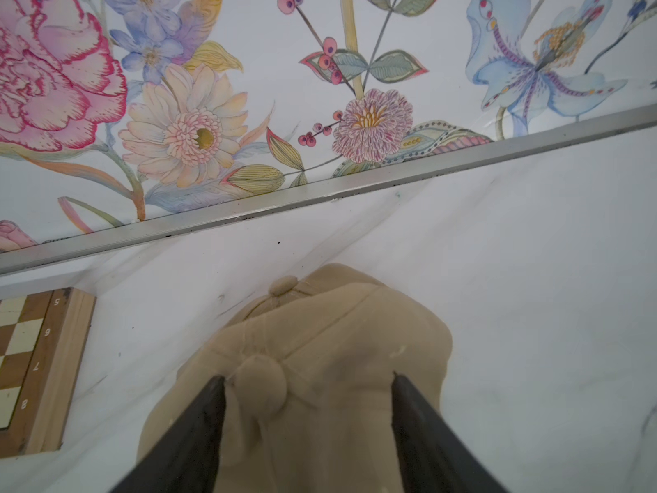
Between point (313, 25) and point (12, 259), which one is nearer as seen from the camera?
point (313, 25)

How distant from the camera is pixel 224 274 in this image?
268 millimetres

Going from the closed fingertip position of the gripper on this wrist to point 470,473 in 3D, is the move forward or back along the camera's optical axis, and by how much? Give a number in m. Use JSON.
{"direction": "back", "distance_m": 0.035}

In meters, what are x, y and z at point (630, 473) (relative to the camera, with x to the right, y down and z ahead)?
(0.186, 0.131, 0.192)

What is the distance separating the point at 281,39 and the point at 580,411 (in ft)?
1.10

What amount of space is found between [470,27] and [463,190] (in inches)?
5.39

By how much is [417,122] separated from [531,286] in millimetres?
189

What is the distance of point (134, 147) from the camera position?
251 mm

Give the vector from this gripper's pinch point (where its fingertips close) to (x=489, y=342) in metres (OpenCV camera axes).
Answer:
(0.132, 0.022, 0.133)

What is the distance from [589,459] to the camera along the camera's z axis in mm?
195

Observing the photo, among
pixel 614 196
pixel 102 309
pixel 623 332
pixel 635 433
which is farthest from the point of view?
pixel 614 196

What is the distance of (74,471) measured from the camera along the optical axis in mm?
199

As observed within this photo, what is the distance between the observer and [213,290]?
10.24 inches

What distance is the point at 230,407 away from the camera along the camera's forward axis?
11.8 cm

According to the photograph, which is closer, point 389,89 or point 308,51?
point 308,51

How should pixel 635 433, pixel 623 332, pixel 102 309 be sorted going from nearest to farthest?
pixel 635 433, pixel 623 332, pixel 102 309

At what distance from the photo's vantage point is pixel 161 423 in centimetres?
19.4

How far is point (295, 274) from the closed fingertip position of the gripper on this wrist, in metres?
0.17

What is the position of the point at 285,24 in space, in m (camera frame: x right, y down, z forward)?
(-0.034, -0.161, 0.207)

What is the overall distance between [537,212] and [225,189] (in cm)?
33.0

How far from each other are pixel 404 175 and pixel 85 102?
0.32 m

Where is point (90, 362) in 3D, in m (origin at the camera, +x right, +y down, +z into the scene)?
(-0.213, 0.097, 0.233)

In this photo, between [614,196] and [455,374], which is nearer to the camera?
[455,374]

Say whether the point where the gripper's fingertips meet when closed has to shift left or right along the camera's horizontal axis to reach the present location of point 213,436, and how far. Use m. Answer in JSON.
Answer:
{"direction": "left", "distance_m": 0.029}

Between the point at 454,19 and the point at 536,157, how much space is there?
168mm

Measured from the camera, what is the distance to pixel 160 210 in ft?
1.05

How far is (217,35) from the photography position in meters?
0.20
